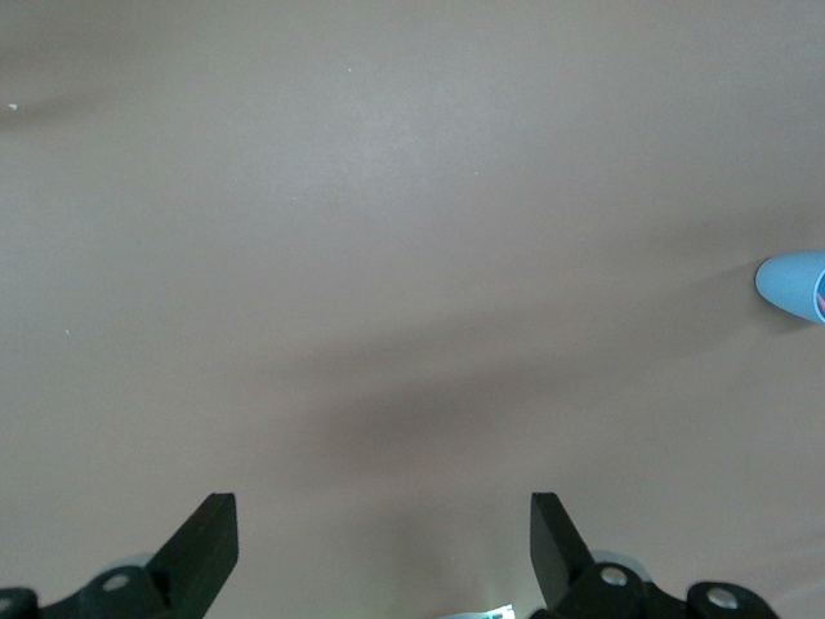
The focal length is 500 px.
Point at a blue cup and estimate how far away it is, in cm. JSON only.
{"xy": [789, 277], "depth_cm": 52.0}
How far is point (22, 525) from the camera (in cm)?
62.0
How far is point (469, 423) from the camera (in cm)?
60.2
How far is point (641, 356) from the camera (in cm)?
58.9
